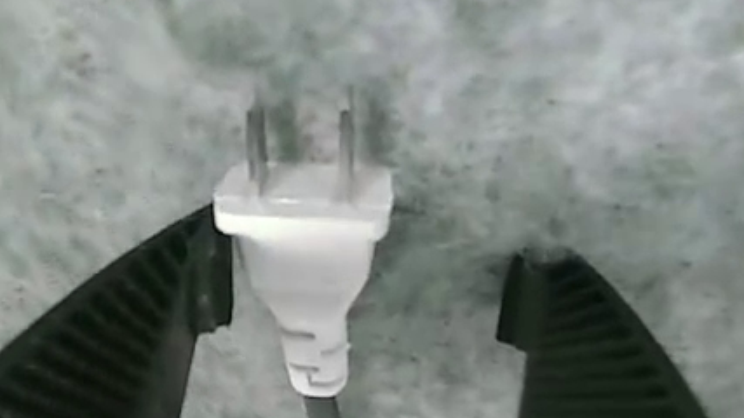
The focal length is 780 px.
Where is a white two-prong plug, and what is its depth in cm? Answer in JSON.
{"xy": [307, 223], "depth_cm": 10.0}
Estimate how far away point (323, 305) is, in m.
0.108
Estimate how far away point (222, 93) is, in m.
0.111
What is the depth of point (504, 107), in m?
0.104
